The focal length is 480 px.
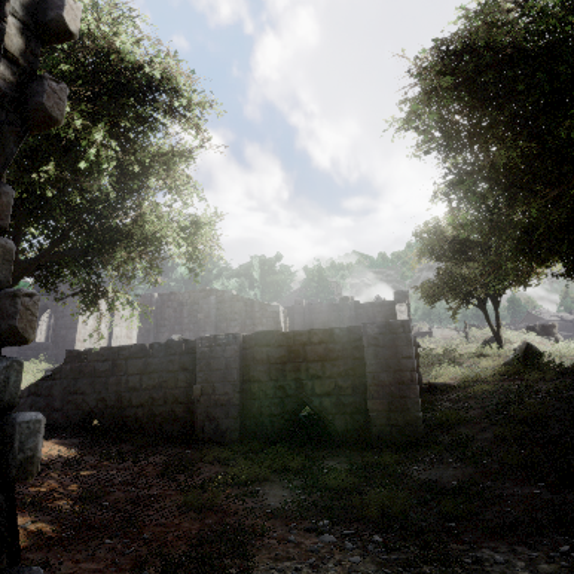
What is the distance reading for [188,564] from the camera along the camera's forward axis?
6.41 metres

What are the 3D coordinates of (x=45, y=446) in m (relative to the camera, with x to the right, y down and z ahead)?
(-5.91, 3.79, 12.63)

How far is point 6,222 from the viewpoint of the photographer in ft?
12.1

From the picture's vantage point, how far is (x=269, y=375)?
46.9 ft

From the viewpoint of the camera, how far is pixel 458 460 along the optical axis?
1095 cm

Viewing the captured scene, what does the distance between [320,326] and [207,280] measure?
128 feet

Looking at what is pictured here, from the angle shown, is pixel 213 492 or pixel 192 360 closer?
pixel 213 492

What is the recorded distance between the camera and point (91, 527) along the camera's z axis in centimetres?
795

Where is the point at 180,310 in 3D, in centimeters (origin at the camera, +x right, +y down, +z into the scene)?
(-813, 147, 3761)

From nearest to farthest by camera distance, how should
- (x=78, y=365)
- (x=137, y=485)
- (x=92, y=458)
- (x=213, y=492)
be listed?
(x=213, y=492) → (x=137, y=485) → (x=92, y=458) → (x=78, y=365)

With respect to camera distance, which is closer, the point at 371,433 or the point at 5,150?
the point at 5,150

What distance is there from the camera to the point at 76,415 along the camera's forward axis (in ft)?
51.5

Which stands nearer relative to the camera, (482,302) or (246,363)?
(246,363)

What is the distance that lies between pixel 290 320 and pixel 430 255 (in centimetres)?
1822

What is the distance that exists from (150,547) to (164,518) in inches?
44.8

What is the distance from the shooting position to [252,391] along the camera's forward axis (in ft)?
47.1

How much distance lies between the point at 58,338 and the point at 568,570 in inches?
1528

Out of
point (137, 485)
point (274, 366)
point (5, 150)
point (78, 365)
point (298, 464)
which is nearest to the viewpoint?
point (5, 150)

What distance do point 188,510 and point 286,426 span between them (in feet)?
18.1

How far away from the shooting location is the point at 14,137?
360 cm

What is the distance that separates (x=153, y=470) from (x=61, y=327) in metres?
31.3

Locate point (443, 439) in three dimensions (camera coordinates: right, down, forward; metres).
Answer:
(3.93, 3.69, 12.31)

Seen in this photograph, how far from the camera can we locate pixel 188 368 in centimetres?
1501
